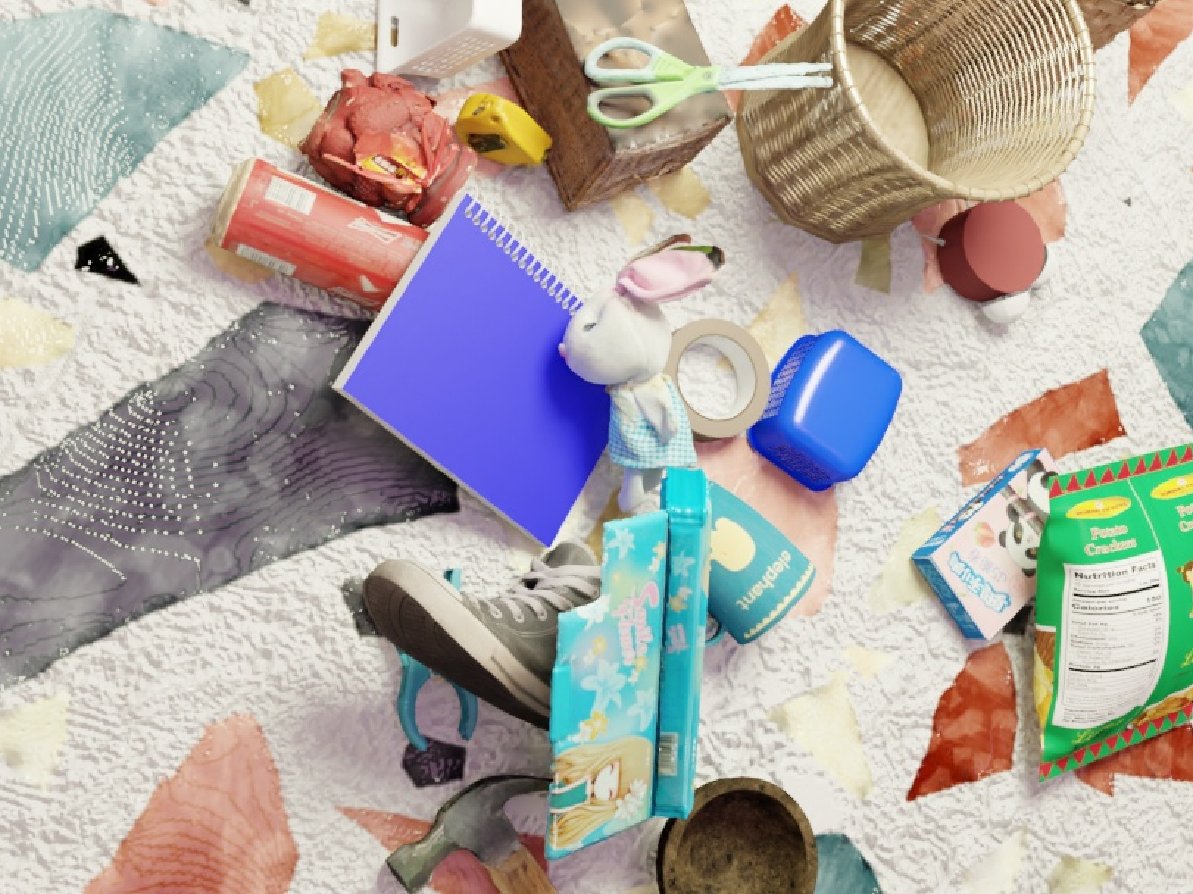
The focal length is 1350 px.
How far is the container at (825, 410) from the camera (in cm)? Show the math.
Endpoints: (868, 348), (780, 469)
True size ~ 11.8 cm
Apparent size = sqrt((868 - 780)**2 + (469 - 348)**2) = 150 px
Distance = focal length * true size / apparent size = 1350 * 11.8 / 150 = 106.2 cm
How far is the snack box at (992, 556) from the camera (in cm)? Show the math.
Endpoints: (927, 582), (1054, 462)
True size ~ 14.6 cm
Apparent size = sqrt((1054 - 927)**2 + (582 - 462)**2) = 175 px
Distance = focal length * true size / apparent size = 1350 * 14.6 / 175 = 112.6 cm
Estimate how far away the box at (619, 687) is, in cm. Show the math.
Endpoints: (668, 469), (643, 822)
True size ~ 23.4 cm
Apparent size = sqrt((668 - 643)**2 + (822 - 469)**2) = 354 px
Distance = focal length * true size / apparent size = 1350 * 23.4 / 354 = 89.2 cm
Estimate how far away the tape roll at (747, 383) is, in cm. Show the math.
Endpoints: (712, 318), (712, 440)
True size ~ 9.5 cm
Apparent size = 440 - 318 = 122 px
Distance = focal length * true size / apparent size = 1350 * 9.5 / 122 = 105.1 cm
